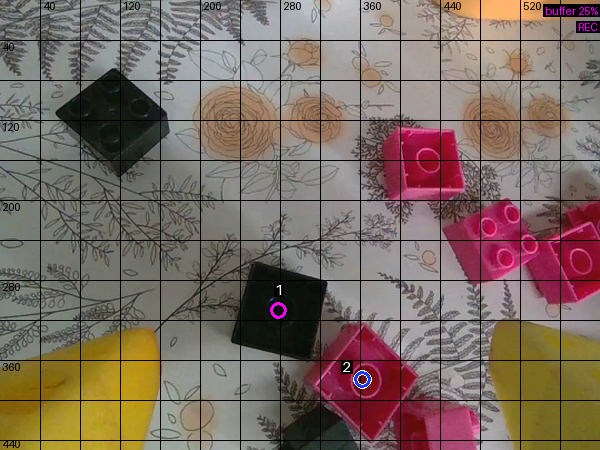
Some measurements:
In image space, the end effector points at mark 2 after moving down.
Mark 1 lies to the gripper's left.
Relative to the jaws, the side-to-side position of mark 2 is 1.6 cm to the right.
